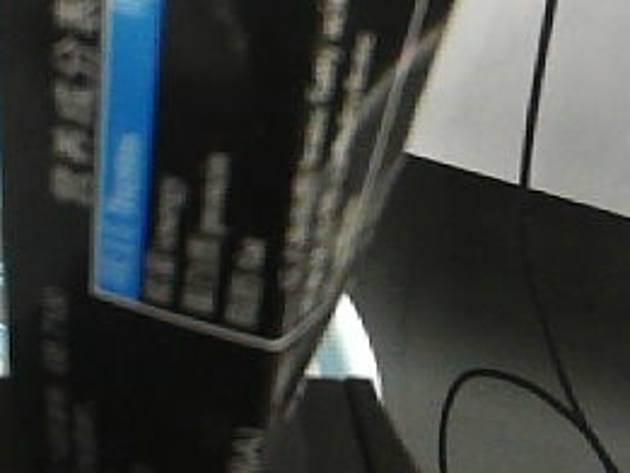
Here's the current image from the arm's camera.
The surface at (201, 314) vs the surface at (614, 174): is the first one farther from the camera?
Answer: no
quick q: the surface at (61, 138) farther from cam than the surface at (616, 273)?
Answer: no
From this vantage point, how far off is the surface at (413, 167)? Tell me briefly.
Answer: From the lens, the surface at (413, 167) is about 1.092 metres away.
